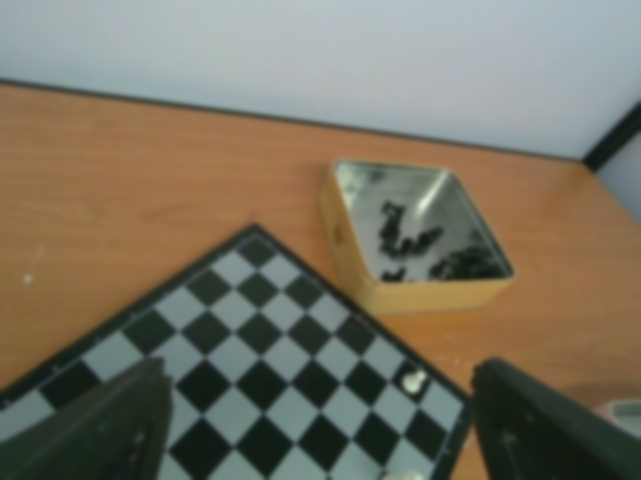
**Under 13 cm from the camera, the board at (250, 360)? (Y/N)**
N

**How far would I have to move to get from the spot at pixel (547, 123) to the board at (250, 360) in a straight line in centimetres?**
about 72.1 cm

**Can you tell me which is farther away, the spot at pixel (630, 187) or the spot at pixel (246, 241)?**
the spot at pixel (630, 187)

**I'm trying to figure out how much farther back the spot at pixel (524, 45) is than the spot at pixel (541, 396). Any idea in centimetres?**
about 52.9 cm

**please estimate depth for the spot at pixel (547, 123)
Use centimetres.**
about 73.8 cm

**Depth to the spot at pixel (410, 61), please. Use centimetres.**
about 58.8 cm

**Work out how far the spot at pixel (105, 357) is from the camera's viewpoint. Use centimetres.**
about 29.2 cm

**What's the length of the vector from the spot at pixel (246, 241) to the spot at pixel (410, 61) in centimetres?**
about 39.2 cm

